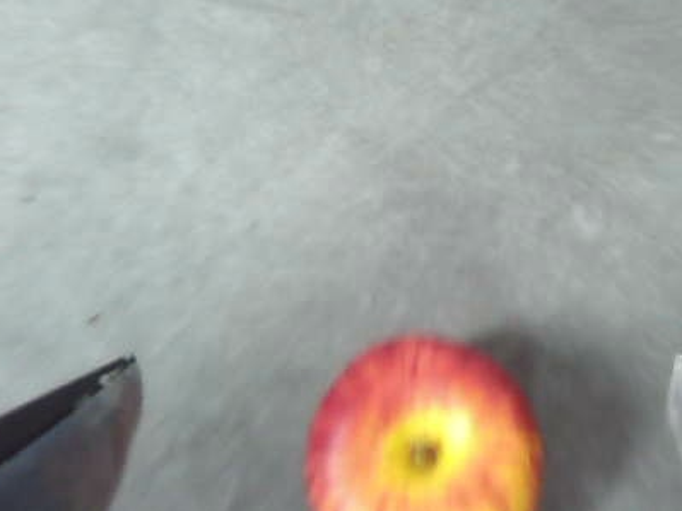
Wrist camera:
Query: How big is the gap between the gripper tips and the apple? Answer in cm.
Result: 8 centimetres
